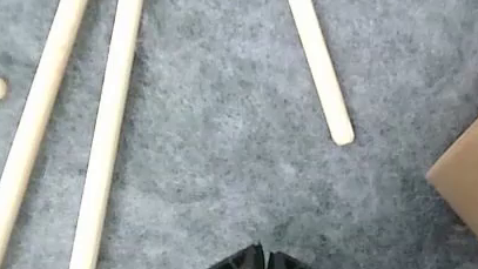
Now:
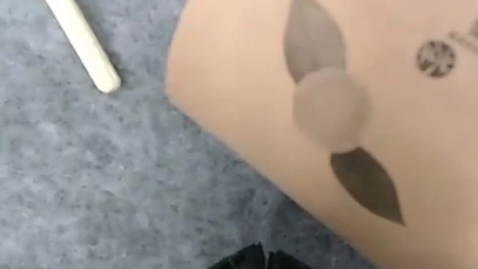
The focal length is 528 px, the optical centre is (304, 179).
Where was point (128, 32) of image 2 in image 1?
[366, 93]
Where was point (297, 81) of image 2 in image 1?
out of view
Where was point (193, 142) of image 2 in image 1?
[406, 205]
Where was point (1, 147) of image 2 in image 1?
[241, 177]
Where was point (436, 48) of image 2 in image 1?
out of view
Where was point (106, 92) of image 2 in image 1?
[340, 144]
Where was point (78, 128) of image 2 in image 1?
[308, 173]
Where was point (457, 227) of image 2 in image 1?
out of view
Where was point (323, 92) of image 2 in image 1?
out of view
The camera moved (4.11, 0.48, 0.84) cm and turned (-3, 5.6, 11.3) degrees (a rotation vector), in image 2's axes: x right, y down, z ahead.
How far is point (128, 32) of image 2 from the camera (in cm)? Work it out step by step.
Match in image 1: (366, 93)
Lens distortion: small
Corrected for the turn = (366, 93) rotated by (3, -5.6, -11.3) degrees = (294, 60)
Disparity in x = 294 - 128 = 166 px
Pixels from centre = 294 - 304 = -10 px
Depth = (focal length * move right - pixels from centre * move ahead) / disparity = (528 * 4.11 - (-10) * 0.84) / 166 = (2170.08 - (-8.4)) / 166 = 2178.48 / 166 = 13.1 cm
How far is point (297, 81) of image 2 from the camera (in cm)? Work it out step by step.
Match in image 1: out of view, so can't triangulate
Depth: about 8.3 cm
